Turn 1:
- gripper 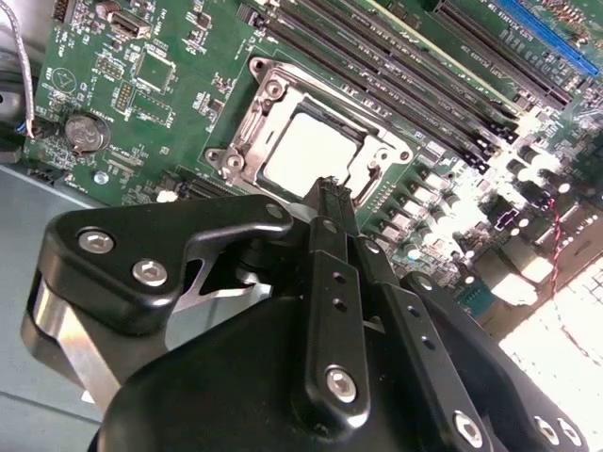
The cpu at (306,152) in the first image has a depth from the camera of 20.4 cm.
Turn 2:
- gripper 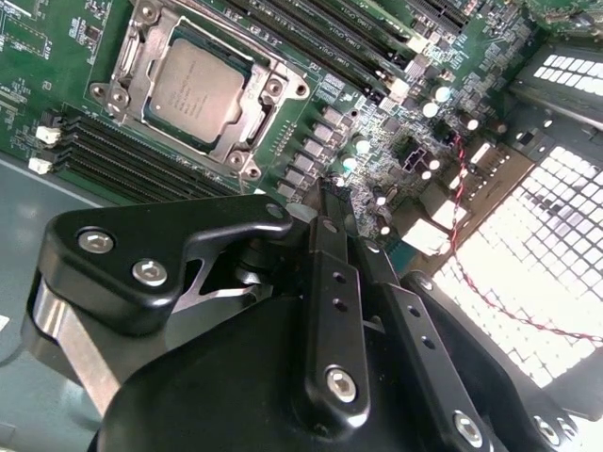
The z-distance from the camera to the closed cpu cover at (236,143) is 21.4 cm.
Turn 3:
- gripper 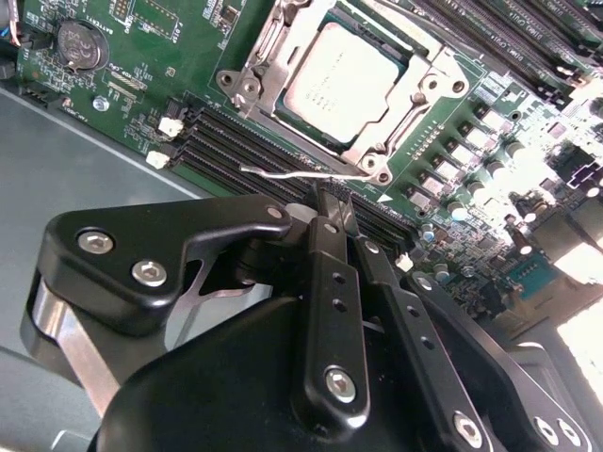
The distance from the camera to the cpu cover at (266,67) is 17.1 cm.
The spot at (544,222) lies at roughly 20.4 cm from the camera.
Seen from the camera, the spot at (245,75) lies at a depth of 17.3 cm.
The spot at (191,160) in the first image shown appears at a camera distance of 21.6 cm.
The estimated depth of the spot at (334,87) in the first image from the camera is 19.4 cm.
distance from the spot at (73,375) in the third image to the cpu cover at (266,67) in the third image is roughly 14.4 cm
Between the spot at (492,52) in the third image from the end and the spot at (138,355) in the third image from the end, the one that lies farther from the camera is the spot at (492,52) in the third image from the end.
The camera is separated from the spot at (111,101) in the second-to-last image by 19.8 cm.
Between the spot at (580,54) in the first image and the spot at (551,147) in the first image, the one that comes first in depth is the spot at (580,54) in the first image.
